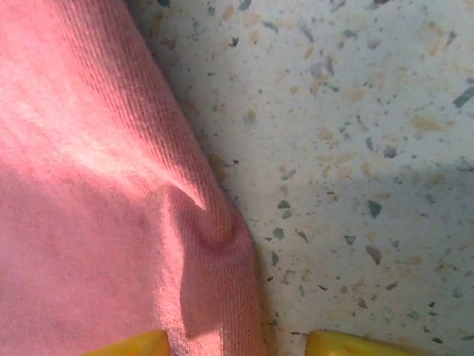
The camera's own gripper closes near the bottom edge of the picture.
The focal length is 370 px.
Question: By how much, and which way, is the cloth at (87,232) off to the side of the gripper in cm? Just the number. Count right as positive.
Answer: -4.2

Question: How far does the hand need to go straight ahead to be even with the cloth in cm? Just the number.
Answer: 2.1

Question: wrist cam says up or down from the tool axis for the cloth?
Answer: up

